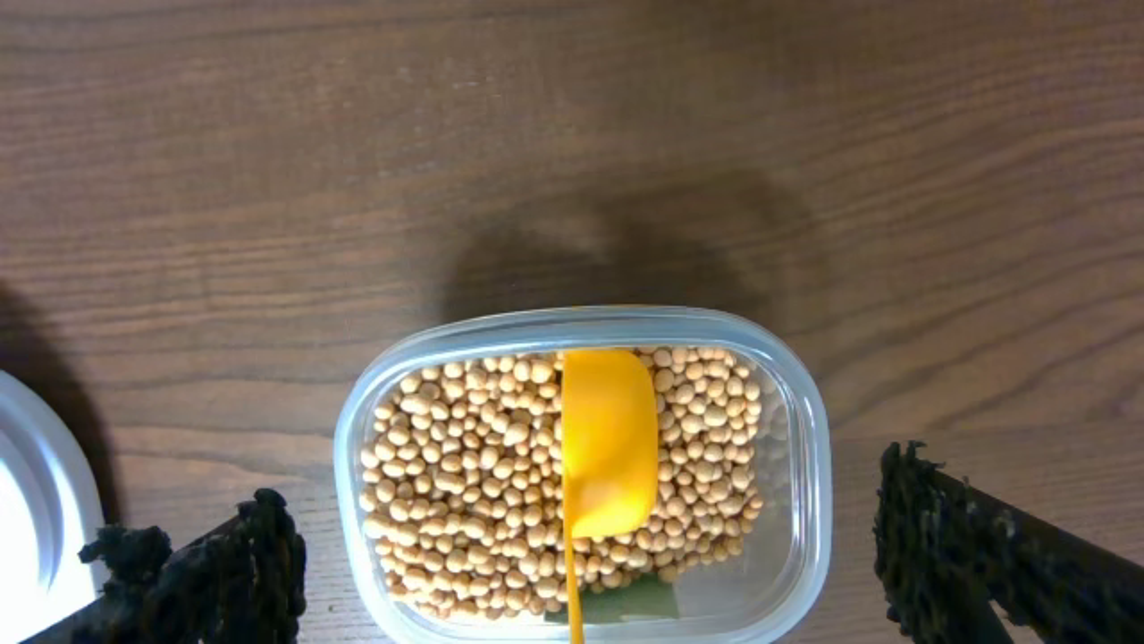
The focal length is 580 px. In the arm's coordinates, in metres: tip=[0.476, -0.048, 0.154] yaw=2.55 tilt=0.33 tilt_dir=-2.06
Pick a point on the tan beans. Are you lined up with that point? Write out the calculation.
Tan beans: pixel (483, 467)
Where the gripper would land: (578, 393)
Offset right in the image ≈ -0.033 m
Offset up in the image ≈ -0.028 m
Image right, in the arm's axes = (cos(yaw), sin(yaw)) = (cos(2.55), sin(2.55)) = (-0.830, 0.558)
Image up, in the arm's axes = (-sin(yaw), cos(yaw)) = (-0.558, -0.830)
Move = offset right × image right + offset up × image up = -0.033 × (-0.830, 0.558) + (-0.028) × (-0.558, -0.830) = (0.043, 0.005) m
Target = tip + move = (0.476, -0.048) + (0.043, 0.005) = (0.519, -0.043) m
Length of the move = √(0.043² + 0.005²) = 0.043 m
Lined up (within 0.02 m)? 0.043 ≥ 0.02, so no
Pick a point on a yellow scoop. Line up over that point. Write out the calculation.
Yellow scoop: pixel (608, 439)
Where the gripper would land: (578, 393)
Offset right in the image ≈ 0.011 m
Offset up in the image ≈ -0.016 m
Image right, in the arm's axes = (cos(yaw), sin(yaw)) = (cos(2.55), sin(2.55)) = (-0.830, 0.558)
Image up, in the arm's axes = (-sin(yaw), cos(yaw)) = (-0.558, -0.830)
Move = offset right × image right + offset up × image up = 0.011 × (-0.830, 0.558) + (-0.016) × (-0.558, -0.830) = (0.000, 0.019) m
Target = tip + move = (0.476, -0.048) + (0.000, 0.019) = (0.476, -0.029) m
Length of the move = √(0.000² + 0.019²) = 0.019 m
Lined up before moving (within 0.02 m)? 0.019 < 0.02, so yes
